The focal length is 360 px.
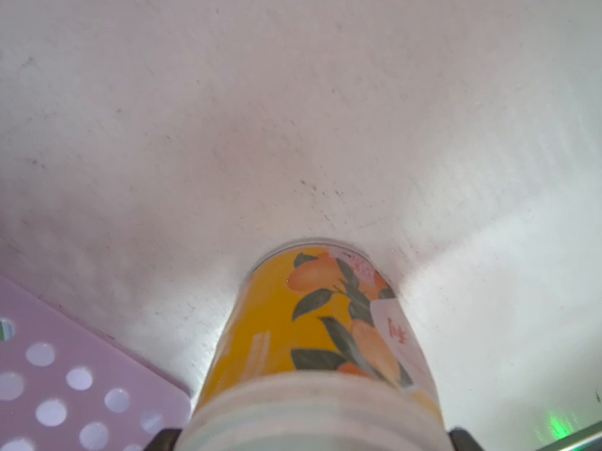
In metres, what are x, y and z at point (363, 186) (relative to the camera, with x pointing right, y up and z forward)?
(0.022, 0.013, 0.125)

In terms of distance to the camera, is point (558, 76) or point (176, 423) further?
point (176, 423)

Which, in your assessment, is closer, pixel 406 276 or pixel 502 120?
pixel 502 120

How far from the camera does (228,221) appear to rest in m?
0.132

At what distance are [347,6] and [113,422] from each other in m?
0.148

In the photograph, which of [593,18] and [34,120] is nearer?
[593,18]

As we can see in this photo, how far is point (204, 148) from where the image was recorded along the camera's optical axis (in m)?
0.124

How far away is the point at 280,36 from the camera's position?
112 mm

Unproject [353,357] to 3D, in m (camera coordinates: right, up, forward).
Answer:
(0.011, -0.025, 0.070)

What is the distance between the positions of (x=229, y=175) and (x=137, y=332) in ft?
0.250

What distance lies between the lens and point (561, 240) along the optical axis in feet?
0.413

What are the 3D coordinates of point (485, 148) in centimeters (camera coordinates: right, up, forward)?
(6.2, 2.4, 11.8)

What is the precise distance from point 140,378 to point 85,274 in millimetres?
44

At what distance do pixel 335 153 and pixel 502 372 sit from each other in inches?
4.56

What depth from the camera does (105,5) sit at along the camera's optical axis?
113mm

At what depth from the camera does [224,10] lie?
111 millimetres

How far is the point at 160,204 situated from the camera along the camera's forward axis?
132mm

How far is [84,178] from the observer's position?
131 millimetres

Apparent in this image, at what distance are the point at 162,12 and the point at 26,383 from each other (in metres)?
0.115

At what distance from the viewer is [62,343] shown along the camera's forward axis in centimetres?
13.4

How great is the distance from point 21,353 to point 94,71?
9.0cm
